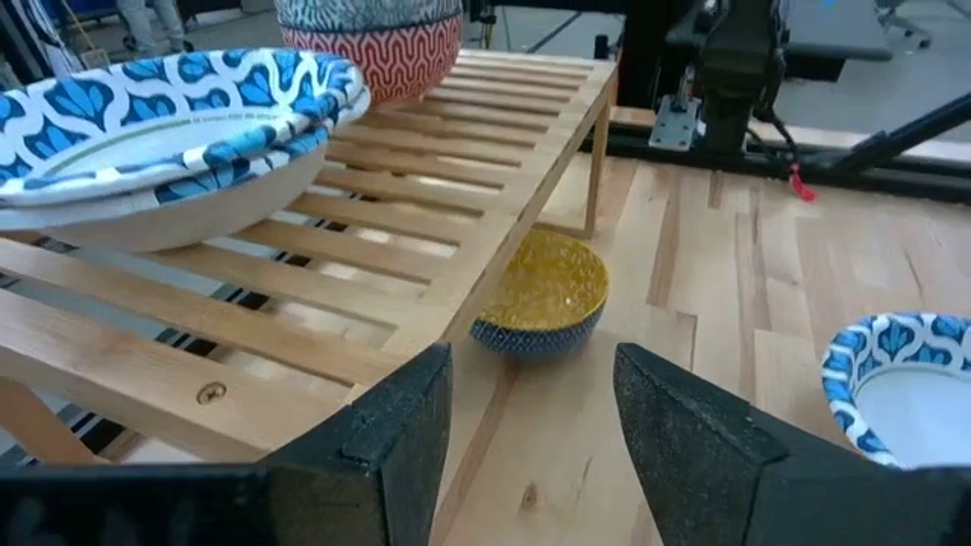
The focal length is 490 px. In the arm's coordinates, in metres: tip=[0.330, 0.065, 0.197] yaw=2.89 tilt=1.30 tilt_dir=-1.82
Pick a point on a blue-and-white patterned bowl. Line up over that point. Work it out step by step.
Blue-and-white patterned bowl: pixel (898, 357)
Going straight down, the gripper lands: below the image
Offset right in the image ≈ 0.275 m
Offset up in the image ≈ 0.169 m
Image right, in the arm's axes = (cos(yaw), sin(yaw)) = (cos(2.89), sin(2.89)) = (-0.969, 0.249)
Image up, in the arm's axes = (-sin(yaw), cos(yaw)) = (-0.249, -0.969)
Move = offset right × image right + offset up × image up = 0.275 × (-0.969, 0.249) + 0.169 × (-0.249, -0.969) = (-0.309, -0.095) m
New position = tip + move = (0.330, 0.065) + (-0.309, -0.095) = (0.021, -0.030) m
Length of the move = √((-0.309)² + (-0.095)²) = 0.323 m
Lined up before moving (within 0.02 m)? 0.323 ≥ 0.02, so no
